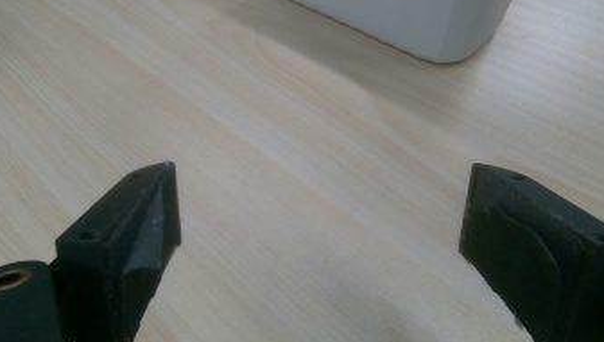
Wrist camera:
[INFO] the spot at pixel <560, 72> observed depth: 8 inches
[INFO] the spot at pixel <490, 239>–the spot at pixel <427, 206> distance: 3 inches
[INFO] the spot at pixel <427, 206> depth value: 7 inches
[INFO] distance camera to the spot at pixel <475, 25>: 8 inches
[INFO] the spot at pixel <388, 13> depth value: 8 inches
